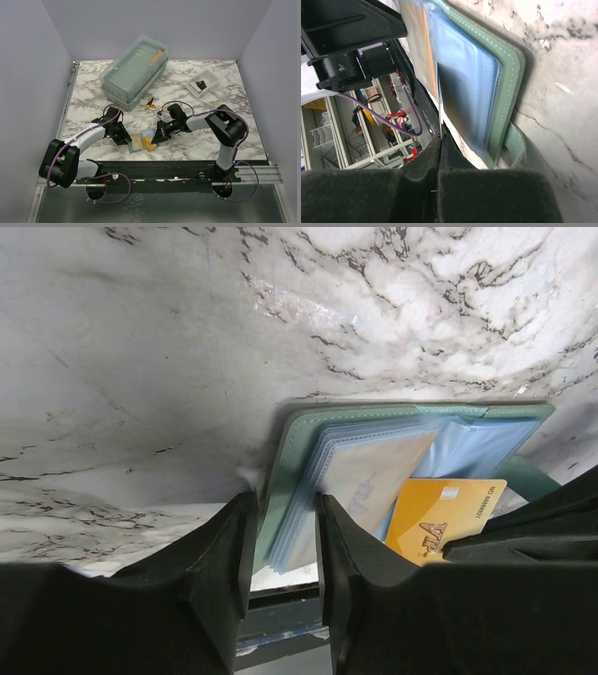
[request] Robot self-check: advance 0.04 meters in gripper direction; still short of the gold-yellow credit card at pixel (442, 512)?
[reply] No.
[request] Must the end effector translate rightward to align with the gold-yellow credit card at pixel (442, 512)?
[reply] Yes.
